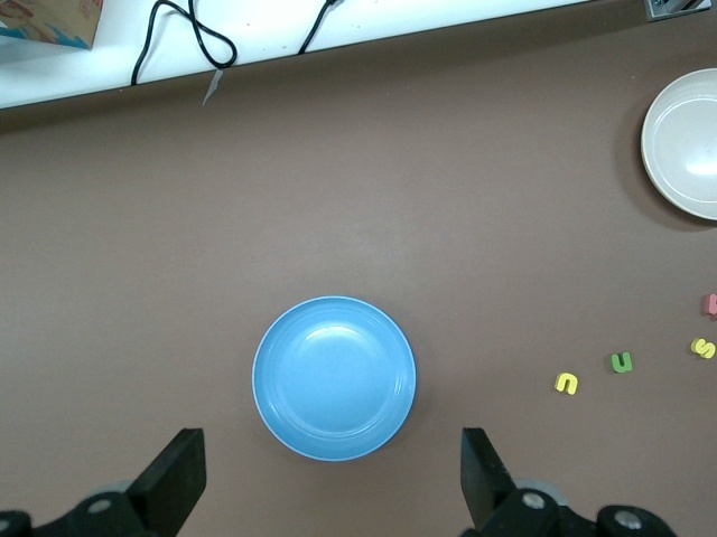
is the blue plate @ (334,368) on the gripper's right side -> Nope.
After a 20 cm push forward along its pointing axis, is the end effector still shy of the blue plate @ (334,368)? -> Yep.
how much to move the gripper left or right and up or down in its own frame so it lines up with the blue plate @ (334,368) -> Left 2.5 cm, down 8.9 cm.
